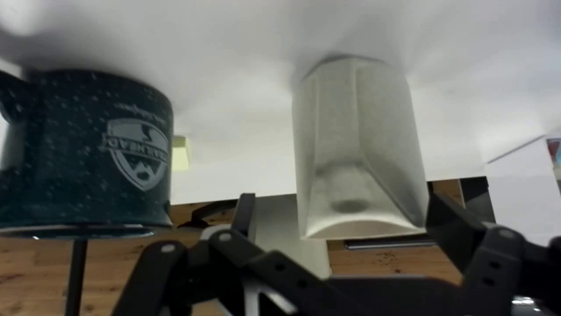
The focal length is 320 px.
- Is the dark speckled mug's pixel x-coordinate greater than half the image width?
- no
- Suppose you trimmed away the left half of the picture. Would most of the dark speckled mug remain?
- no
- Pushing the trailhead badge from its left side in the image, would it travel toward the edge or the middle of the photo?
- the middle
